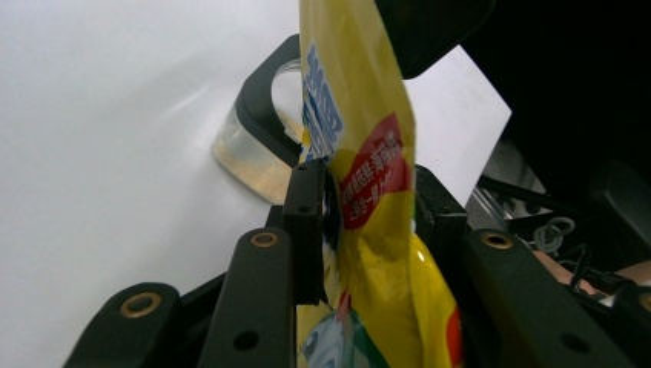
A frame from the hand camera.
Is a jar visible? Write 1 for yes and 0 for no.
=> 1
